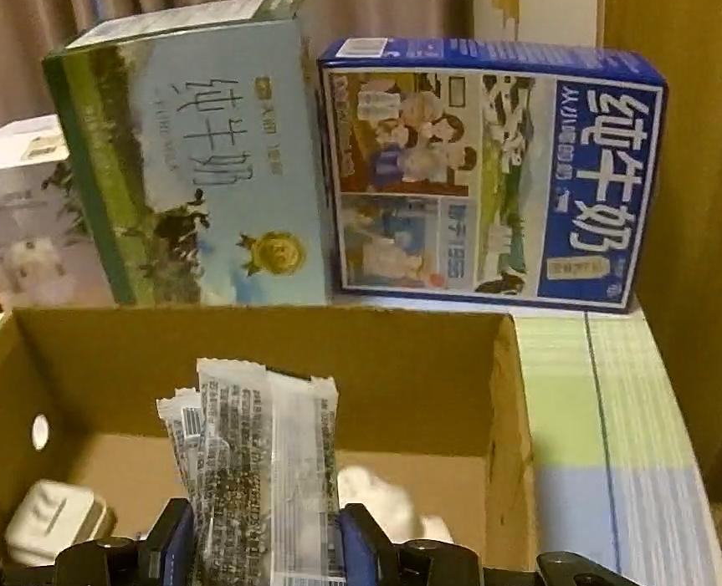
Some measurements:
Which of the white charger located at (59, 521) or the spot at (117, 137) is the shorter distance from the camera?
Answer: the white charger located at (59, 521)
What's the z-distance of the spot at (496, 328) from the camera in meters?
Answer: around 0.364 m
the depth at the spot at (253, 208) in meters?
Answer: around 0.510 m
Roughly how far is the white charger located at (59, 521) from the spot at (117, 137) in the actual scene in meters?
Answer: around 0.299 m
Please tell me the depth of the spot at (454, 496) as seen from the camera. Use meters.
Answer: around 0.409 m
How far does the spot at (486, 156) lie from the point of view of this shot in meters?
Answer: around 0.504 m
